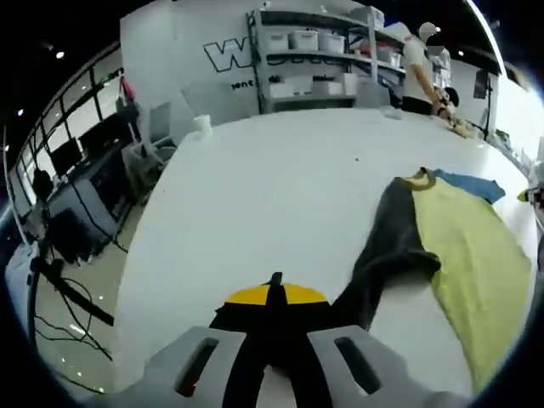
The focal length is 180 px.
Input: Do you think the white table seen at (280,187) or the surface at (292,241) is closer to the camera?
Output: Looks like the surface at (292,241).
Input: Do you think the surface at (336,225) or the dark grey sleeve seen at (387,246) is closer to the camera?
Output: Looks like the dark grey sleeve seen at (387,246).
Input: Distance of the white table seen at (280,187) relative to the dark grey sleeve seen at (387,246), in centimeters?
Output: Roughly 20.2 cm.
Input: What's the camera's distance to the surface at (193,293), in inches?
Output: Roughly 6.9 in.
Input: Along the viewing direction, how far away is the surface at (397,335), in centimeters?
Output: 11.2 cm from the camera.
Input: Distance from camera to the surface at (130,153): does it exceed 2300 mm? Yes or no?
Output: no
